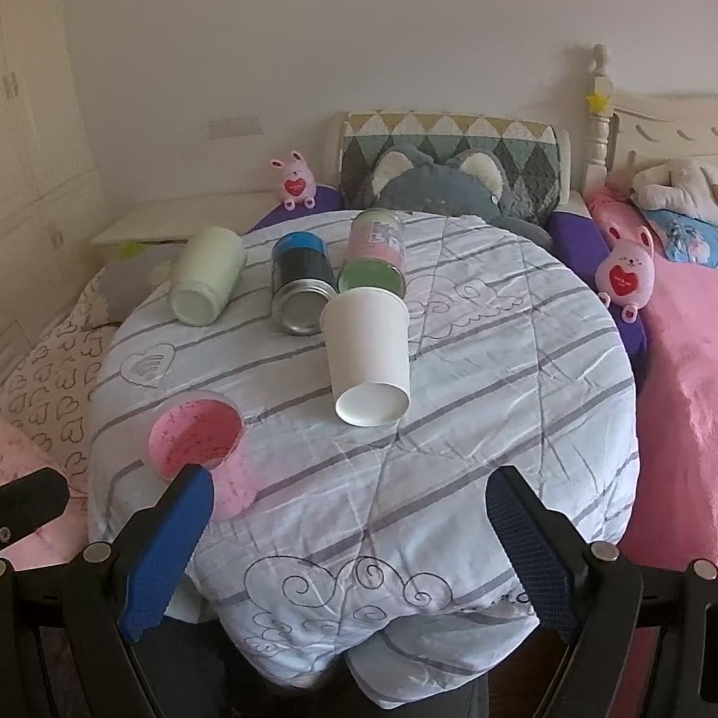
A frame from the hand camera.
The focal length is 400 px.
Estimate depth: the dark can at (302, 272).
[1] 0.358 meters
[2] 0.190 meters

1

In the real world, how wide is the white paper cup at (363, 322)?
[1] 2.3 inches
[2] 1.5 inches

1

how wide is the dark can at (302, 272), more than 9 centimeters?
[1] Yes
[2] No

2

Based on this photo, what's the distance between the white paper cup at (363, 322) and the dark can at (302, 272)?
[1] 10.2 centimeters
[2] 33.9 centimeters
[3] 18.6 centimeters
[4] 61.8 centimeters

1

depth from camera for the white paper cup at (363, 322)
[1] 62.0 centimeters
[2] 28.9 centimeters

2

